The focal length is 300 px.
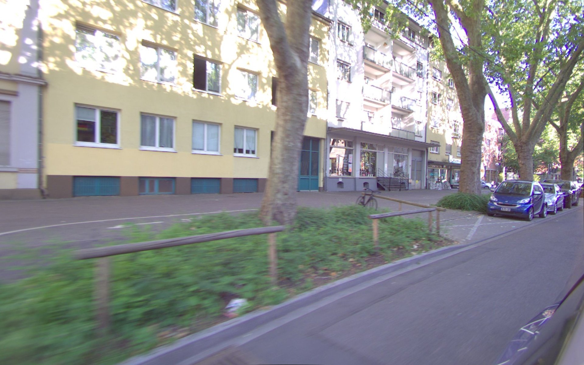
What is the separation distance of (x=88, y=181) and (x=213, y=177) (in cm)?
600

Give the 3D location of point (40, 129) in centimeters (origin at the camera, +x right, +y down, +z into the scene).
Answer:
(-1012, -194, 1236)

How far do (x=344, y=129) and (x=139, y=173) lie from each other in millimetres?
14200

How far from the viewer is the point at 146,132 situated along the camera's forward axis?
49.8ft

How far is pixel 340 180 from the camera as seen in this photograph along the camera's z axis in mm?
24479

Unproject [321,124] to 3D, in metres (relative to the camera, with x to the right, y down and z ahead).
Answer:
(2.53, -3.89, 22.54)

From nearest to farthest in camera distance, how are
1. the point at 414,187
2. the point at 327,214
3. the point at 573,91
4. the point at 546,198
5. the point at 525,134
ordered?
1. the point at 327,214
2. the point at 546,198
3. the point at 525,134
4. the point at 414,187
5. the point at 573,91

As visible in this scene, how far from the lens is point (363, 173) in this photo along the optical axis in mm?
26312

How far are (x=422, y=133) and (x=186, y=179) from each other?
26329 millimetres

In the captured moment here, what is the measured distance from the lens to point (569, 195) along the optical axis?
56.5 ft

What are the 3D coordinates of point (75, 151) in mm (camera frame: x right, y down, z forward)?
(-9191, -1134, 13072)

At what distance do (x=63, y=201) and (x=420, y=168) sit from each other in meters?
31.0

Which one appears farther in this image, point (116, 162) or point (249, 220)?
point (116, 162)

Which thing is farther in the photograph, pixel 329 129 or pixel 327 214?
pixel 329 129

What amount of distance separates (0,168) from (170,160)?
642cm

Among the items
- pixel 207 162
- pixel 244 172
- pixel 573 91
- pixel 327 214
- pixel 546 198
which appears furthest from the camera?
pixel 573 91

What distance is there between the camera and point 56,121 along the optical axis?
12617 mm

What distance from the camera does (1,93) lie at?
11.6 meters

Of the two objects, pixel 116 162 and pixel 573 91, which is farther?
pixel 573 91

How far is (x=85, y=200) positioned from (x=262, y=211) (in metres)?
9.26

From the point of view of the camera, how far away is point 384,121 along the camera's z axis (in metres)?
28.1

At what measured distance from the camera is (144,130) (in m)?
15.1

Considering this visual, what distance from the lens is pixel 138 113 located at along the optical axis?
14.6m
